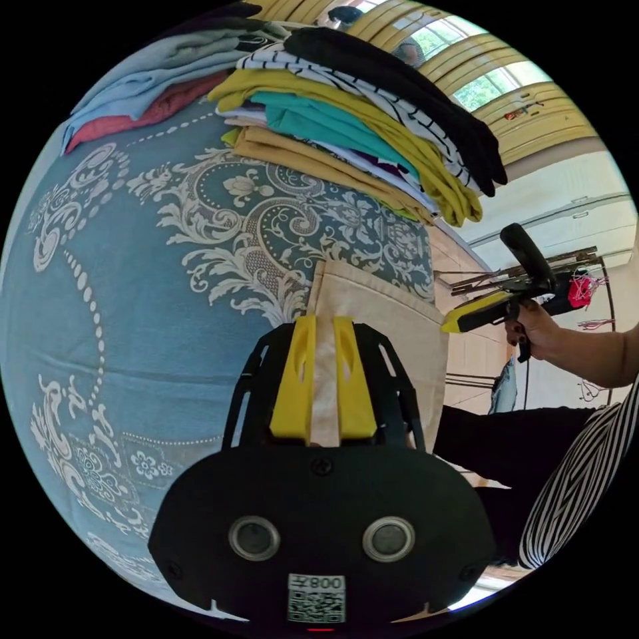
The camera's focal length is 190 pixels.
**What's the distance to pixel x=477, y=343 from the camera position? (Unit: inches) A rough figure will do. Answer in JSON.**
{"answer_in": 60}

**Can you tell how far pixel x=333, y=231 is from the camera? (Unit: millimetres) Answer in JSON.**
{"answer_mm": 193}

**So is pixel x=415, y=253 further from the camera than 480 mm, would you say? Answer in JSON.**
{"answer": false}

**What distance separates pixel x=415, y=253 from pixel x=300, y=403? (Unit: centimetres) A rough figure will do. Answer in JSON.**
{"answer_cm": 27}

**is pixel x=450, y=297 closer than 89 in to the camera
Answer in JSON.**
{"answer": true}

